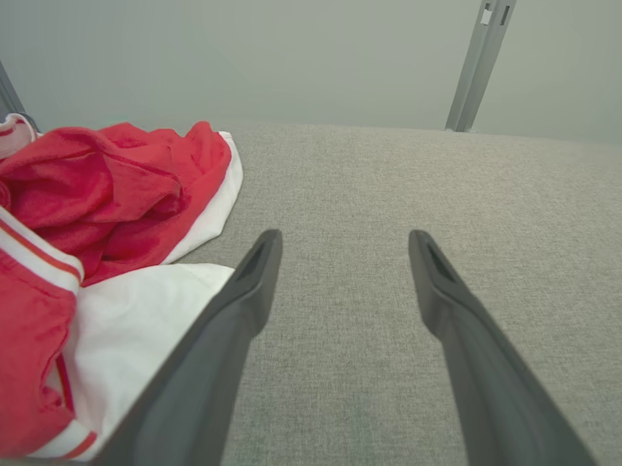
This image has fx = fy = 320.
**Locate the garment with one point.**
column 50, row 226

**What's the camera's distance to point column 450, row 124?**
73.4 cm.

